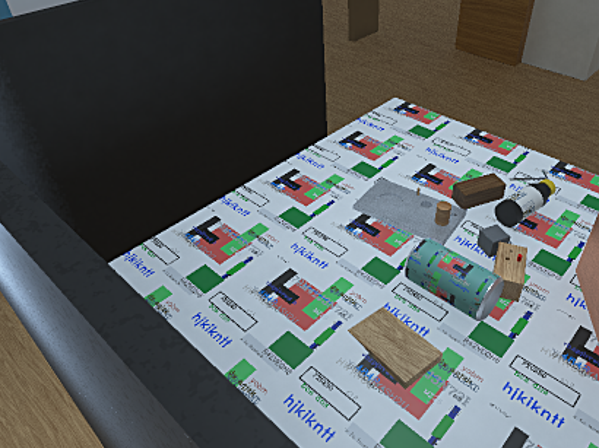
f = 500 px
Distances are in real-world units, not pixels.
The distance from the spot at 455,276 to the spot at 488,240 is 5.0 inches.
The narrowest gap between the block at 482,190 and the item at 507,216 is 0.8 inches.
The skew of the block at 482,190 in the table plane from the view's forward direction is 75 deg.
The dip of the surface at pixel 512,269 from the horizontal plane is 2 deg.
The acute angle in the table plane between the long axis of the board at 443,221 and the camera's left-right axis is 38 deg.
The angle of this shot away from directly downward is 49 deg.
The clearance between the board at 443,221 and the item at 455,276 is 1.8 inches.
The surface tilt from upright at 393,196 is 84 deg.
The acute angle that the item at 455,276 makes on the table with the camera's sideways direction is 46 deg.
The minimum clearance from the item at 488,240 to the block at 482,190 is 3.1 inches.
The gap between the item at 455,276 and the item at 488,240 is 2.6 inches.
